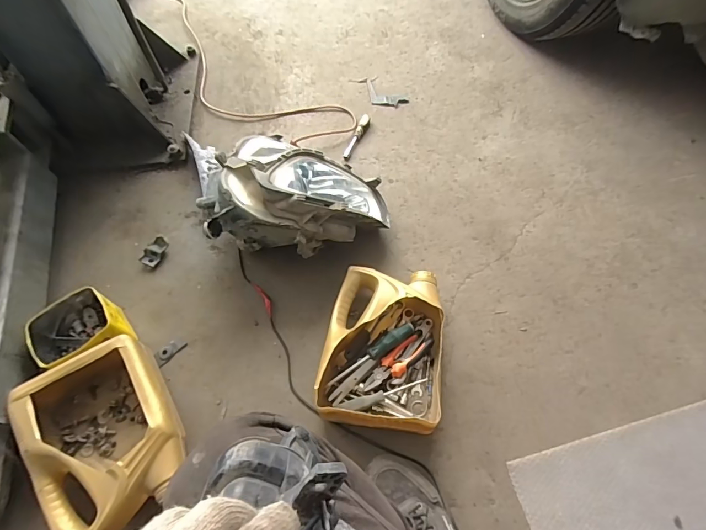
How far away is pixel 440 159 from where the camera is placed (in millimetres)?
1011

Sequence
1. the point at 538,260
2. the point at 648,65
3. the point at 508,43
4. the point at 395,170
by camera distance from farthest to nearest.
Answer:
the point at 508,43 > the point at 648,65 > the point at 395,170 > the point at 538,260

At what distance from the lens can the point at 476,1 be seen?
139.1 centimetres

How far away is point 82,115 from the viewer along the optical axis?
1.005 meters

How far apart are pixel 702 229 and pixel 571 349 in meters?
0.449

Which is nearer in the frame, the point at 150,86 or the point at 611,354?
the point at 611,354

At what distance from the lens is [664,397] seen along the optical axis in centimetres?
70.2

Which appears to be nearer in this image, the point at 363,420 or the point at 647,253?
the point at 363,420

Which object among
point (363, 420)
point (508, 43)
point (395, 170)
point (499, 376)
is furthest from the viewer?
point (508, 43)

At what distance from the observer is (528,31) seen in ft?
3.881

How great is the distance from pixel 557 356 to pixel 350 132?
754 millimetres

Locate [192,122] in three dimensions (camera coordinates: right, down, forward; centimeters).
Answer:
(-44.7, -39.7, 112.8)

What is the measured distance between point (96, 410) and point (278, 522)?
27.82 inches

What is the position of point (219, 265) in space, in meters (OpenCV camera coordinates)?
(-0.295, 0.002, 0.893)

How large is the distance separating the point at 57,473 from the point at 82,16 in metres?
0.909

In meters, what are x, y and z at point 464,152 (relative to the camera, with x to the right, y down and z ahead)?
(0.291, -0.291, 1.018)

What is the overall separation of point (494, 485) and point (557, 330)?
1.024 feet

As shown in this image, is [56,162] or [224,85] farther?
[224,85]

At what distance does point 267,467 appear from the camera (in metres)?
0.255

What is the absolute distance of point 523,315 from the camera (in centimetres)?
78.5

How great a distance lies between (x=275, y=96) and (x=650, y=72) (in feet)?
3.584

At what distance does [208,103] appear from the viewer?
3.847 ft

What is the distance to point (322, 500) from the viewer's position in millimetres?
237
